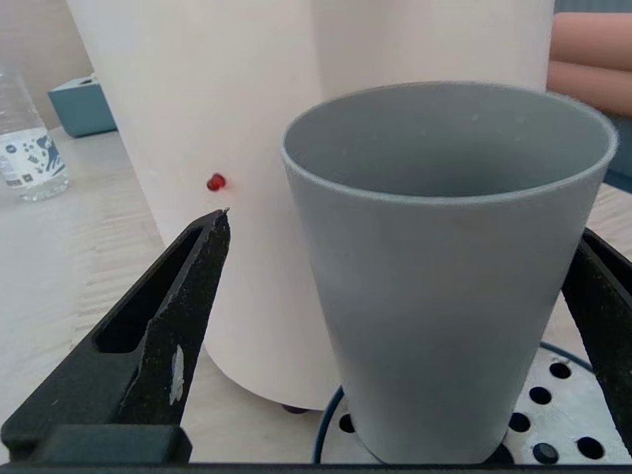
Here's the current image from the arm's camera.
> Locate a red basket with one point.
I don't see the red basket anywhere in the frame.
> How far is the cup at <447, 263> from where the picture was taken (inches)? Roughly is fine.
3 inches.
